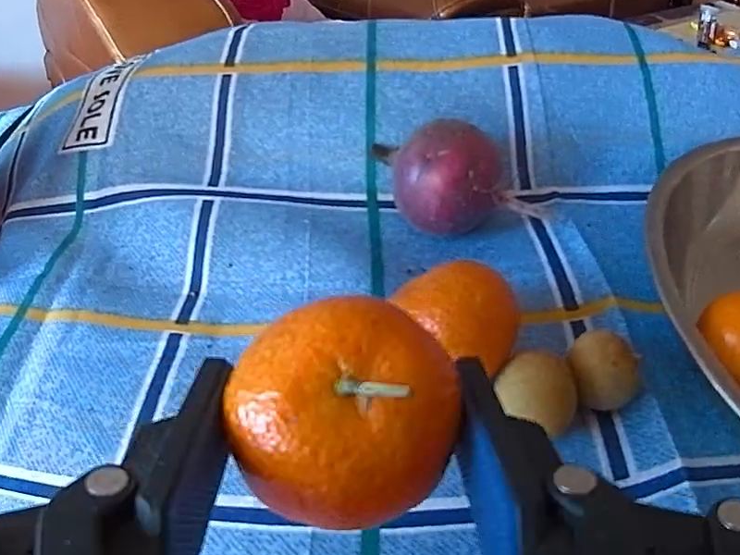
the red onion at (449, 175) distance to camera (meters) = 0.229
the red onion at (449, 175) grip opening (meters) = 0.050
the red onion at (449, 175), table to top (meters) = 0.044
